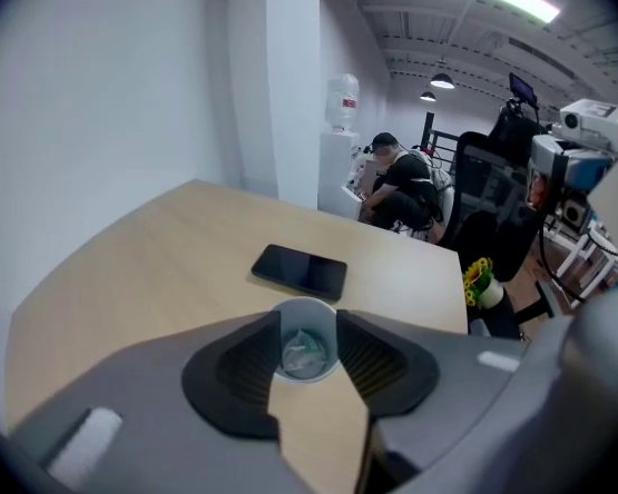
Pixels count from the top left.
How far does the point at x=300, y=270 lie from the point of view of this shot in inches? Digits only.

11.5

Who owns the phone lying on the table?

I can't tell from the photo who owns it.

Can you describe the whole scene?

A gripper with dark fingers reaches over a light wooden table that holds a white cup and a dark phone. Behind the table, a person in dark clothes and a cap is bent over near a water dispenser. To the right are an office chair, some yellow flowers and white equipment, in a room with white walls and hanging lamps.

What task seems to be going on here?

The gripper seems to be about to grasp the white cup on the table, or to have just let go of it.

